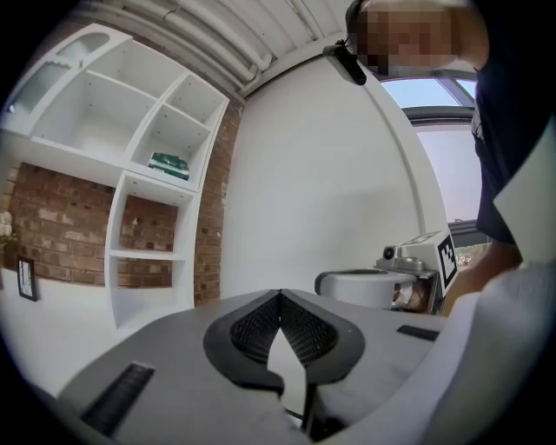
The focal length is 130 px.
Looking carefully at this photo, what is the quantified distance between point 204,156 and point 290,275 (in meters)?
0.667

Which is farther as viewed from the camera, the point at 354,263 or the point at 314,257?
the point at 314,257

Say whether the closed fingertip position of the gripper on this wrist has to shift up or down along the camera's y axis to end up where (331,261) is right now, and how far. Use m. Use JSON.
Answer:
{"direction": "down", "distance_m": 0.102}

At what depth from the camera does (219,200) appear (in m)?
0.925

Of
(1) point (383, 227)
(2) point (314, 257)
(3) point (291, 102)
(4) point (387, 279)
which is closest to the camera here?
(4) point (387, 279)

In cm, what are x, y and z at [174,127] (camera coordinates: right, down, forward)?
(-52.4, -47.0, 46.1)

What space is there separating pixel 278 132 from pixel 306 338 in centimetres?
99.7

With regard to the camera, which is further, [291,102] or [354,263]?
[291,102]

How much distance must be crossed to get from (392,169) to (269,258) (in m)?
0.678

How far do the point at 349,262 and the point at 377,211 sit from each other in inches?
8.58

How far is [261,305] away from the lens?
0.258 feet

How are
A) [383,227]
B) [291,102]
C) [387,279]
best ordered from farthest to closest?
[291,102] → [383,227] → [387,279]

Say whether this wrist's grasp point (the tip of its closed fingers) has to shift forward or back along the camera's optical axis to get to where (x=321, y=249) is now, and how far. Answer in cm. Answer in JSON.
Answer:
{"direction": "forward", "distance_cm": 40.5}

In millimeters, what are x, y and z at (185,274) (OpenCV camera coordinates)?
(-352, 197, 411)

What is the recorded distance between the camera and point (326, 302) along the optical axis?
7.8cm

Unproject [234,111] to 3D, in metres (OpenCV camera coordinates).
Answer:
(-0.471, -1.163, 1.106)

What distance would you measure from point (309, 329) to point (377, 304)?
0.080 meters

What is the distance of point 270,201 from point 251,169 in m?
0.329

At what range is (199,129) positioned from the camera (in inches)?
20.10

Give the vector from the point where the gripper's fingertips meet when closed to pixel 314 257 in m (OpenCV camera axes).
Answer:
(0.134, 0.096, 0.413)

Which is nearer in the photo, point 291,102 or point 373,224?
point 373,224

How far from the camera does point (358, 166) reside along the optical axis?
0.485m

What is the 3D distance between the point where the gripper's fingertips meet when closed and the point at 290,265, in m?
0.488

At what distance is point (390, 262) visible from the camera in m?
0.144

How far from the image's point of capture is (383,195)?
0.415m

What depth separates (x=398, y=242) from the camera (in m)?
0.362

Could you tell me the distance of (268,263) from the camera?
0.640 metres
